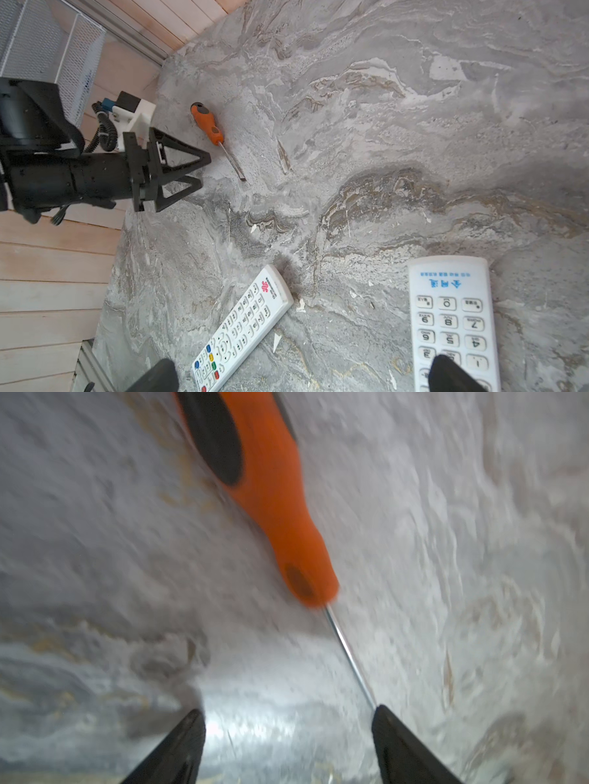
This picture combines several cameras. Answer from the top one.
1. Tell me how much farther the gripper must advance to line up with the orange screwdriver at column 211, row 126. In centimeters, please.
37.6
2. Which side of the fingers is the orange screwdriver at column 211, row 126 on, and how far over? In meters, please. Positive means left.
0.138
